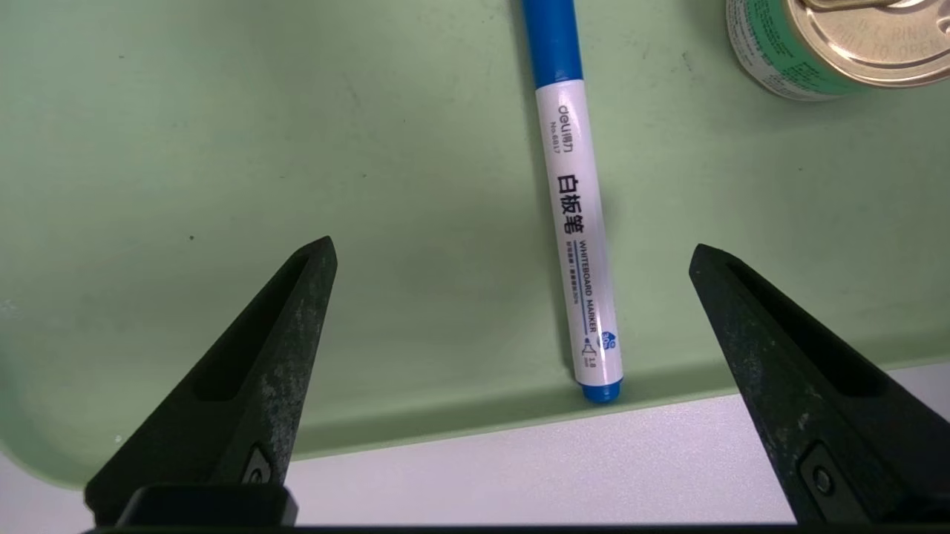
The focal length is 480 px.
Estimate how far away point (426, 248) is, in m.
0.172
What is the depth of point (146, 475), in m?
0.062
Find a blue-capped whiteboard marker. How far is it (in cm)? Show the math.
Location: (577, 245)
Edge pixels: (551, 203), (600, 196)
Span in the image = sqrt((600 - 551)**2 + (203 - 196)**2) = 49 px
Physical span ~ 1.6 cm
Depth = focal length * physical span / span in the image = 480 * 1.6 / 49 = 15.7 cm
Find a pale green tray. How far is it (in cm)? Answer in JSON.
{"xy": [185, 147], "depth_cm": 16.7}
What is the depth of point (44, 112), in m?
0.166
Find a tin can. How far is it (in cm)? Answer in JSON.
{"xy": [824, 51], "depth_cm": 12.4}
